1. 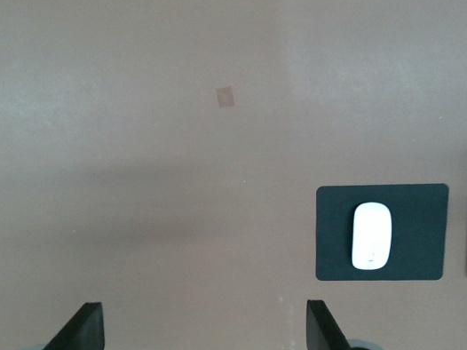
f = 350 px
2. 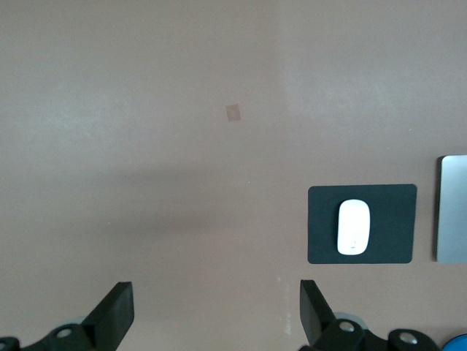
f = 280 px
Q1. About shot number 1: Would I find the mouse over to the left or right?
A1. right

